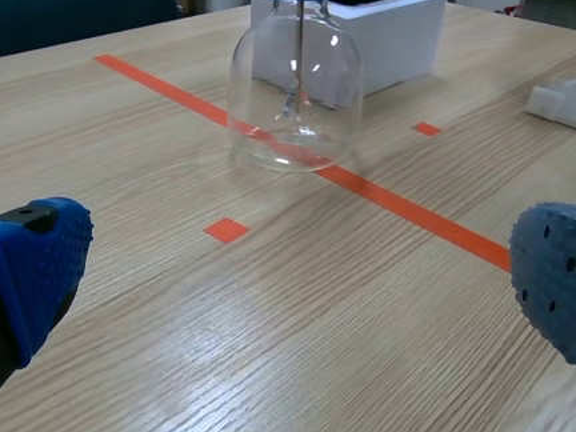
Input: Could you check if the flask at (298,60) is closer to the camera than 40cm?
Output: yep
Input: Estimate depth: the spot at pixel (476,186). (Unit: cm)
Output: 37.1cm
Input: Which is more close to camera, the spot at pixel (436,276) or the spot at pixel (328,396)?
Output: the spot at pixel (328,396)
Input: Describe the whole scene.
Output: A clear glass vessel with a thin rod in it stands on a light wood-grain table, over a long strip of orange-red tape. Two small squares of the same colour mark the table on either side of the strip, and a white box sits behind the glass. Blue textured gripper fingertips show at the left and right edges.
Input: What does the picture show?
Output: A gripper's view of a wooden table with a clear glass vessel standing on a line of orange-red tape.
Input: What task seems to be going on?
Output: Possibly handling glassware or the rod in it
